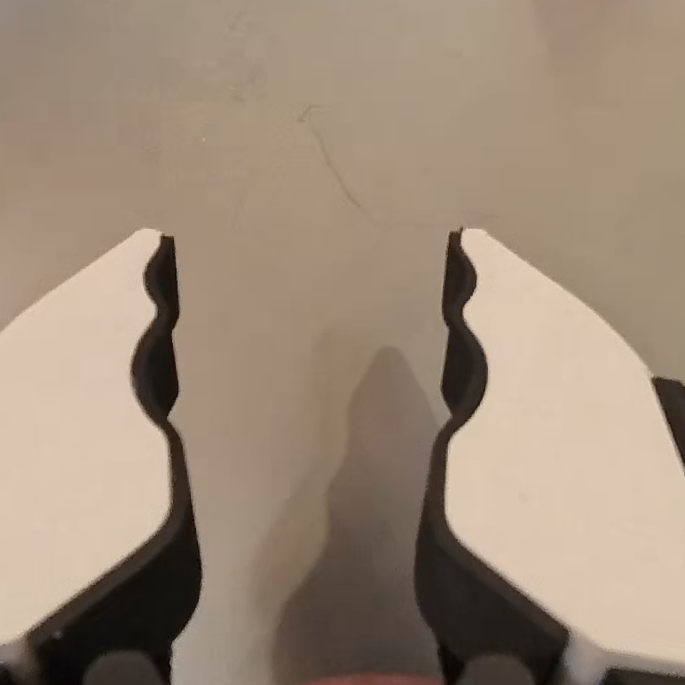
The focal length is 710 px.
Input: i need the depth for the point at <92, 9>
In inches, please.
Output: 10.1 in
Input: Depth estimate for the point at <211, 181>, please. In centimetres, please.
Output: 21.4 cm
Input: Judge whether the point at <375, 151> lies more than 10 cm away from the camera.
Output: Yes
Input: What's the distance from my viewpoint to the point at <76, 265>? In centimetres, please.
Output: 20.8 cm
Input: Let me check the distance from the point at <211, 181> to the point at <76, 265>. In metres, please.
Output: 0.047 m
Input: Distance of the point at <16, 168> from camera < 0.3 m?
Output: Yes
